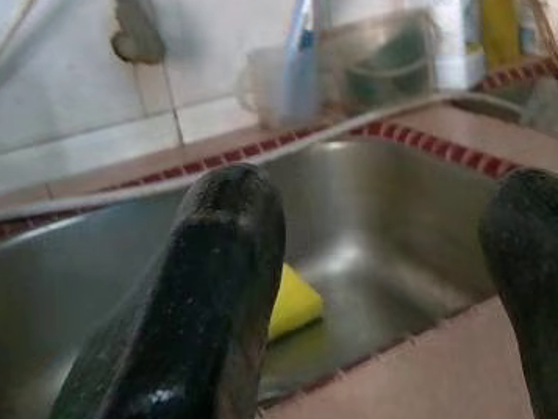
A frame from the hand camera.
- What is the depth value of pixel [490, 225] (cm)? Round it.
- Somewhere near 10 cm.
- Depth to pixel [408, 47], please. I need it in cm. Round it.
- 61 cm.
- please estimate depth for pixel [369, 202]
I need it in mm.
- Its depth is about 629 mm.
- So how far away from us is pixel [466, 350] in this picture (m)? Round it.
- Around 0.29 m.
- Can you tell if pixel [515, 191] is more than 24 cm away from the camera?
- no
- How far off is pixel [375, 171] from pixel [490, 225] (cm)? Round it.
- I get 52 cm.
